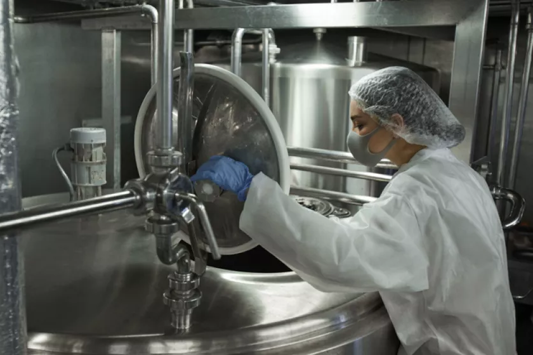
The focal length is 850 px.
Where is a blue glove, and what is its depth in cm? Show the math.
Position in the image: (226, 175)
Opposite edges: (200, 166), (250, 184)
Apparent size = √((250 - 200)² + (184 - 166)²) = 53 px
Real size ≈ 12.8 cm
Depth = focal length · real size / apparent size = 850 · 12.8 / 53 = 205.3 cm
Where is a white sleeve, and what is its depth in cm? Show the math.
Position in the image: (340, 241)
Opposite edges: (241, 215), (427, 265)
Apparent size = √((427 - 241)² + (265 - 215)²) = 193 px
Real size ≈ 46.5 cm
Depth = focal length · real size / apparent size = 850 · 46.5 / 193 = 204.8 cm
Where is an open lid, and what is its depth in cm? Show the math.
Position in the image: (223, 136)
Opposite edges: (197, 66), (256, 245)
Apparent size = √((256 - 197)² + (245 - 66)²) = 188 px
Real size ≈ 47.3 cm
Depth = focal length · real size / apparent size = 850 · 47.3 / 188 = 213.9 cm
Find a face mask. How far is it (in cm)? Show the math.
Position in the image: (364, 150)
Opposite edges: (346, 139), (384, 156)
Apparent size = √((384 - 346)² + (156 - 139)²) = 42 px
Real size ≈ 11.6 cm
Depth = focal length · real size / apparent size = 850 · 11.6 / 42 = 234.8 cm
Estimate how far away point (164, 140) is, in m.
1.835
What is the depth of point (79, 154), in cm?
258.1
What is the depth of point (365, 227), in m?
2.087
